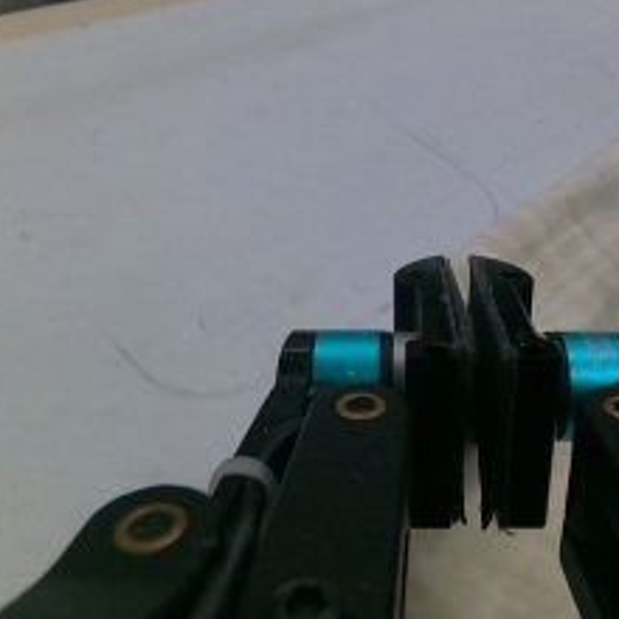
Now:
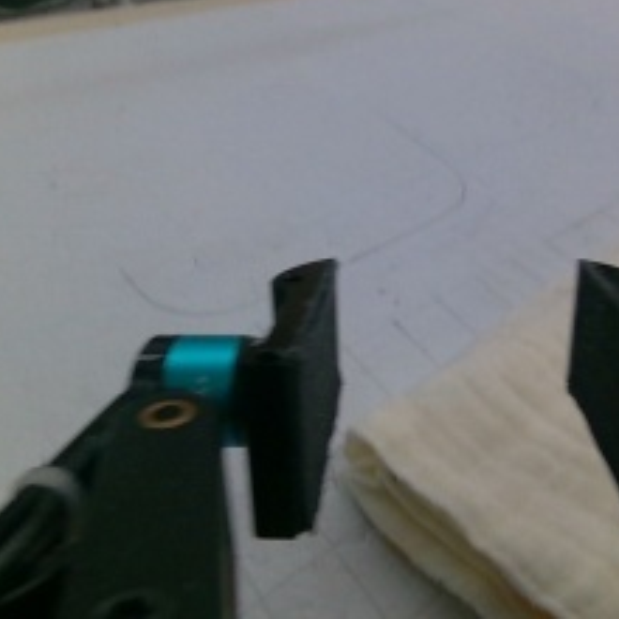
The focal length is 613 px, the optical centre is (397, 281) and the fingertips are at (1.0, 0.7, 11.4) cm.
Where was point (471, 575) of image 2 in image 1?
out of view
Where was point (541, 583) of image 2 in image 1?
out of view
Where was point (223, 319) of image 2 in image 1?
[242, 399]
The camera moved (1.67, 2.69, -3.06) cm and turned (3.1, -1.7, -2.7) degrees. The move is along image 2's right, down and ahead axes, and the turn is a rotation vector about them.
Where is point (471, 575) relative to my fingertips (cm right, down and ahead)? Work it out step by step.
Match in image 1: out of view, so can't triangulate
Depth by eye ≈ 13.5 cm
Right of the camera = (x - centre x) · depth / focal length = (471 - 397) · 13.5 / 613 = 1.6 cm
Down from the camera = (y - centre y) · depth / focal length = (575 - 281) · 13.5 / 613 = 6.5 cm
From the fingertips = (right, down, depth) - fingertips = (1.6, 6.5, 13.5) - (1.0, 0.7, 11.4) = (0.6, 5.8, 2.1) cm
If I closed now, would that point be between the fingertips? no
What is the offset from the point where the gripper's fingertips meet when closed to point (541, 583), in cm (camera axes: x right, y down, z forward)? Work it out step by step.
Match in image 1: out of view, so can't triangulate
Depth by eye ≈ 12.4 cm
Right of the camera = (x - centre x) · depth / focal length = (541 - 397) · 12.4 / 613 = 2.9 cm
Down from the camera = (y - centre y) · depth / focal length = (583 - 281) · 12.4 / 613 = 6.1 cm
From the fingertips = (right, down, depth) - fingertips = (2.9, 6.1, 12.4) - (1.0, 0.7, 11.4) = (1.9, 5.4, 1.0) cm
If I closed now, would that point be between the fingertips? no
